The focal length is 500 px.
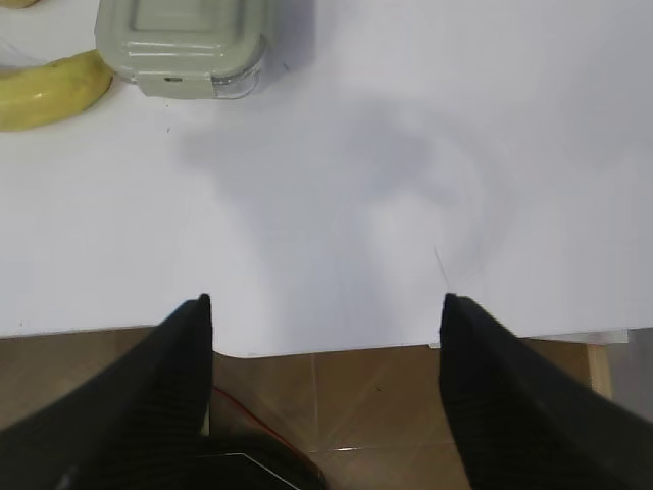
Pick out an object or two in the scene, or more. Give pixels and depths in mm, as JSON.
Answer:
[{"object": "counter", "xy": [408, 153], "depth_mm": 342}, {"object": "banana", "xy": [51, 87], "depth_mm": 320}, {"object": "lunch box", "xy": [185, 42], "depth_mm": 294}]

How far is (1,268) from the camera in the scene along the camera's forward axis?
1.073ft

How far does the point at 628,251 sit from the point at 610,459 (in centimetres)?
30.9

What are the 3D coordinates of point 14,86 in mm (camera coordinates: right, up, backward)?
(-196, 87, -315)

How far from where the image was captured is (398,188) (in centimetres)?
33.6

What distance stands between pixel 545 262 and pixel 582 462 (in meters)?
0.285

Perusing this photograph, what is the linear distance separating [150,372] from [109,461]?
1.9 centimetres

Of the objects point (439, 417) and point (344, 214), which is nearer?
point (344, 214)

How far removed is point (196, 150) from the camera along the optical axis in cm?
34.5

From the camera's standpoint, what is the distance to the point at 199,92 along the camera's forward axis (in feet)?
1.026

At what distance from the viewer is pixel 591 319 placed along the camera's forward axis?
0.316 meters

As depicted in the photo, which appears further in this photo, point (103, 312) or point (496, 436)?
point (103, 312)

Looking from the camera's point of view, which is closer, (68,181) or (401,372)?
(68,181)

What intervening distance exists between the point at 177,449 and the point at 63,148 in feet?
1.012

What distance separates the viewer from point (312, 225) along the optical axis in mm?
331

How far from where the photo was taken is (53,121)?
0.338 metres

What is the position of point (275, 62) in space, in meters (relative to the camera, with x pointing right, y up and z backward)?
(-0.038, 0.117, -0.360)

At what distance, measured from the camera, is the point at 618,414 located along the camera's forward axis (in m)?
0.073
